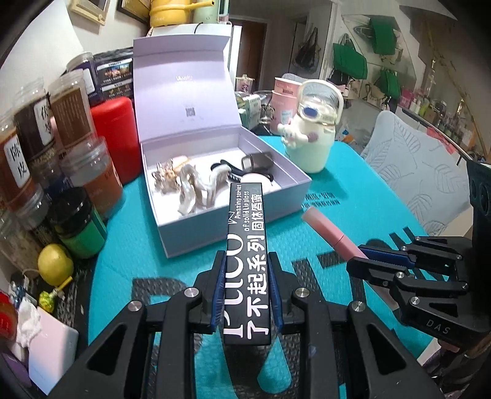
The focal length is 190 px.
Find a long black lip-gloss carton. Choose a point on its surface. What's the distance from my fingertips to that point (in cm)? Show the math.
Where the fingertips would meet: pixel (244, 256), depth ≈ 13.1 cm
Long black lip-gloss carton: pixel (246, 313), depth ≈ 8.7 cm
Ahead = object depth - fingertip depth = 8.7 - 13.1 = -4.4 cm
Right of the fingertips ≈ 0.1 cm
Down from the fingertips ≈ 2.0 cm
Total distance = √(ahead² + right² + down²) = √((-4.4)² + 0.1² + 2.0²) = 4.8 cm
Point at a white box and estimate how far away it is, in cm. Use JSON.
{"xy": [179, 72], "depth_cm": 31.3}
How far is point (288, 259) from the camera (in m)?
0.228
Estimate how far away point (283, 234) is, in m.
0.259
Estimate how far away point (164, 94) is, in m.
0.306
